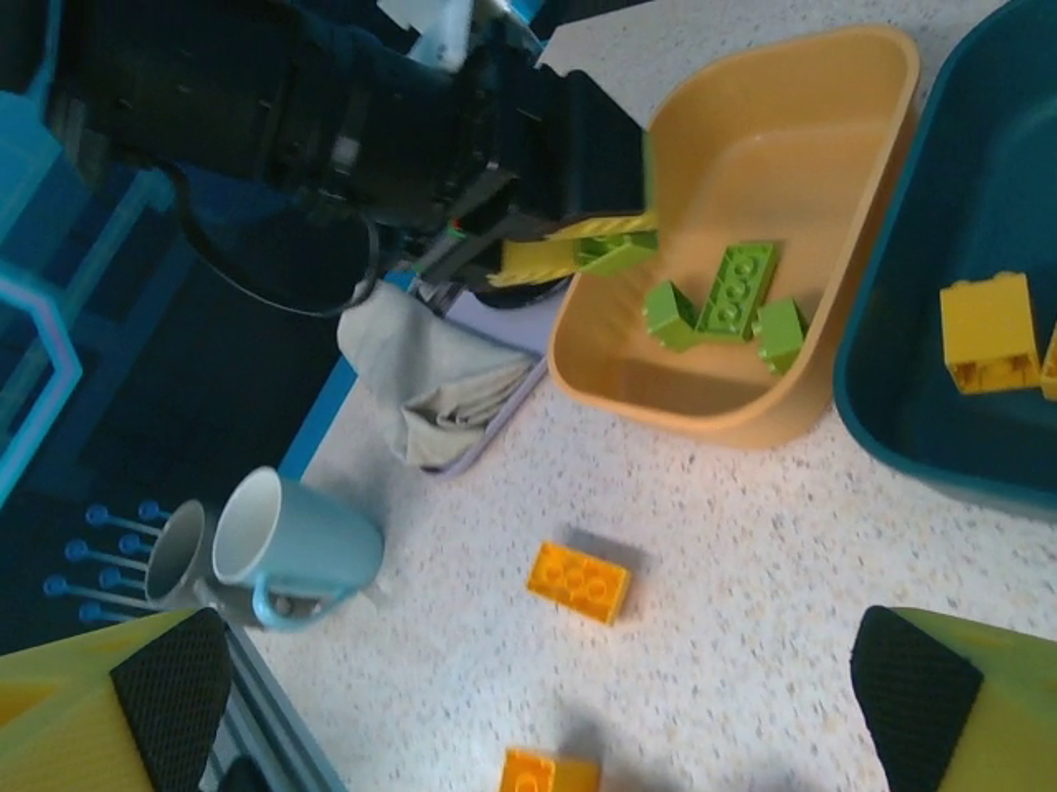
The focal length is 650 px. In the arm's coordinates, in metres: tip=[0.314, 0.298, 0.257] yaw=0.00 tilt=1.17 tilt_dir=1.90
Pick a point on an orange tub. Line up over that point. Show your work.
Orange tub: at (783, 141)
Spot straight below the gripper: (912, 764)
Error right in the picture ~ 0.036 m, after correcting for the viewing angle (in raw pixels, the point is left of the landing spot)
Error up in the picture ~ 0.358 m
Picture right, in the arm's axes = (cos(yaw), sin(yaw)) = (cos(0.00), sin(0.00)) = (1.000, 0.000)
Picture up, in the arm's axes = (-sin(yaw), cos(yaw)) = (0.000, 1.000)
Move = error right * picture right + error up * picture up = 0.036 * (1.000, 0.000) + 0.358 * (0.000, 1.000) = (0.036, 0.358) m
Goal = tip + move = (0.314, 0.298) + (0.036, 0.358) = (0.350, 0.656) m
Length of the move = sqrt(0.036**2 + 0.358**2) = 0.360 m
Lined up before moving (within 0.02 m)? 0.360 >= 0.02, so no
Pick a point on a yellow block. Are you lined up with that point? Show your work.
Yellow block: at (988, 325)
Spot straight below the gripper: (912, 764)
Error right in the picture ~ 0.086 m
Error up in the picture ~ 0.155 m
Picture right, in the arm's axes = (cos(yaw), sin(yaw)) = (cos(0.00), sin(0.00)) = (1.000, 0.000)
Picture up, in the arm's axes = (-sin(yaw), cos(yaw)) = (0.000, 1.000)
Move = error right * picture right + error up * picture up = 0.086 * (1.000, 0.000) + 0.155 * (0.000, 1.000) = (0.086, 0.155) m
Goal = tip + move = (0.314, 0.298) + (0.086, 0.155) = (0.400, 0.453) m
Length of the move = sqrt(0.086**2 + 0.155**2) = 0.177 m
Lined up (within 0.02 m)? 0.177 >= 0.02, so no
